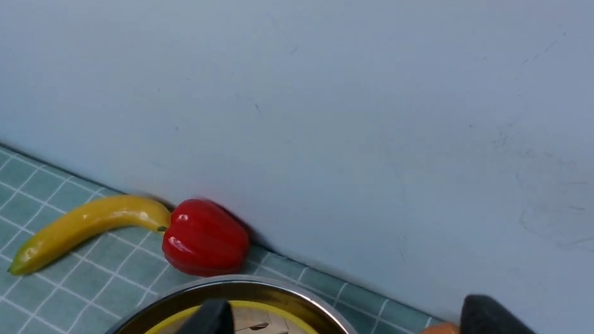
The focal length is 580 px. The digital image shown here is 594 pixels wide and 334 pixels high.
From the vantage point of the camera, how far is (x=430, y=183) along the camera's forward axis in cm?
42.7

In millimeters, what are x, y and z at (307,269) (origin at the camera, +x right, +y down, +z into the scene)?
(11, 113, 628)

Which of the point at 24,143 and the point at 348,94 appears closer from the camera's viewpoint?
the point at 348,94

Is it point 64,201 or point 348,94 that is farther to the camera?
point 64,201

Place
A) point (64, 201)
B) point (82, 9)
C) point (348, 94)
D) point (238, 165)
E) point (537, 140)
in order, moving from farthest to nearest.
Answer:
point (64, 201) → point (238, 165) → point (82, 9) → point (348, 94) → point (537, 140)

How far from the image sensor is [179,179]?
24.73 inches

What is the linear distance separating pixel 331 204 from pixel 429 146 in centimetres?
14.0

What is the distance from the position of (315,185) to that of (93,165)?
334 mm

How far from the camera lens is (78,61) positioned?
0.55 meters

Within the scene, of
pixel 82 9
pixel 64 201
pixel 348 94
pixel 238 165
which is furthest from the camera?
pixel 64 201

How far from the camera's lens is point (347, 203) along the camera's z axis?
503 millimetres

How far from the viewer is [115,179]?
2.349 feet

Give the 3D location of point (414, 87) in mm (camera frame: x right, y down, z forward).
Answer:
(75, -51, 367)

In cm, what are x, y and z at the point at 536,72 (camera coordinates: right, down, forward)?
(13.2, -5.2, 31.6)

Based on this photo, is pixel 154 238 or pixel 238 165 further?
pixel 154 238

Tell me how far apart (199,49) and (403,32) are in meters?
0.17

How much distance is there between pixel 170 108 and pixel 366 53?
0.741ft

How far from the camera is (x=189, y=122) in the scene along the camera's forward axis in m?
0.53

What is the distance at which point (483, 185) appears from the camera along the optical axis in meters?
0.40

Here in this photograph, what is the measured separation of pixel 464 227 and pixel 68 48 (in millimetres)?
381

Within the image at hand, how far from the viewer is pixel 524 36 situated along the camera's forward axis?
12.01 inches

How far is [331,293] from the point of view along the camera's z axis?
60.6cm

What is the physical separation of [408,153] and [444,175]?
0.03 metres
